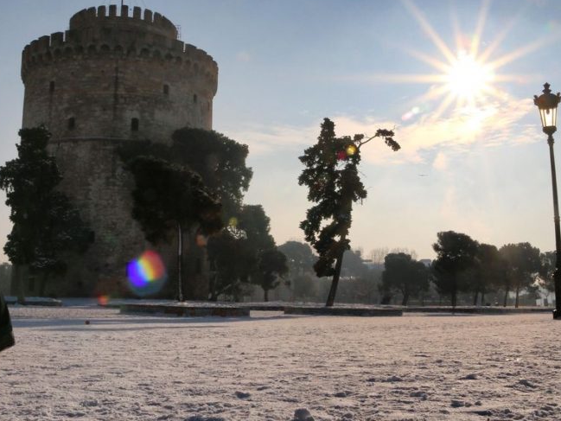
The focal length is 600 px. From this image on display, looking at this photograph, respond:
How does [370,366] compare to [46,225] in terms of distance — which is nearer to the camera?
[370,366]

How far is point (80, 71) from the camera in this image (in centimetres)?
3770

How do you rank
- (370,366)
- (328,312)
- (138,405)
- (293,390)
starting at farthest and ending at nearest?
(328,312) → (370,366) → (293,390) → (138,405)

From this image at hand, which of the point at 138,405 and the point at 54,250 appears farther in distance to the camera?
the point at 54,250

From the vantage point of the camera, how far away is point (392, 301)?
2855 inches

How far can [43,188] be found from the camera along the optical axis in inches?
1207

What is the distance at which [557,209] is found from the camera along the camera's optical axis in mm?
14073

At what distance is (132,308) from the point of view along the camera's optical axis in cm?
1749

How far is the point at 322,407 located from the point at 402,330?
6.54 meters

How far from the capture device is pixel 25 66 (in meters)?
39.5

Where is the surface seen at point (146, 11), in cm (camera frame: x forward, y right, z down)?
(3910, -884, -1311)

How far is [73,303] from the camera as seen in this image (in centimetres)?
2823

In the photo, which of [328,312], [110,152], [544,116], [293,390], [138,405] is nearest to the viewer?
[138,405]

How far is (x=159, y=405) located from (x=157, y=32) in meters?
39.2

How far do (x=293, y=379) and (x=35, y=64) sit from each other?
40.4 metres

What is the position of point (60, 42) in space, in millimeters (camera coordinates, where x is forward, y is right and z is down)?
(37841, -14061, -10735)

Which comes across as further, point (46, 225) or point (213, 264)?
point (213, 264)

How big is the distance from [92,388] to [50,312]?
1427 cm

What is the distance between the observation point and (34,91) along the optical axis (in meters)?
39.0

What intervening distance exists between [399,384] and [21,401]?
186 centimetres

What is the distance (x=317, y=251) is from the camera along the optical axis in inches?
924

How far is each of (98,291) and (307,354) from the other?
33.7 m

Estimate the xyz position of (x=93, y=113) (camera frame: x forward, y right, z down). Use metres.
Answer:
(37.62, -11.84, -6.14)
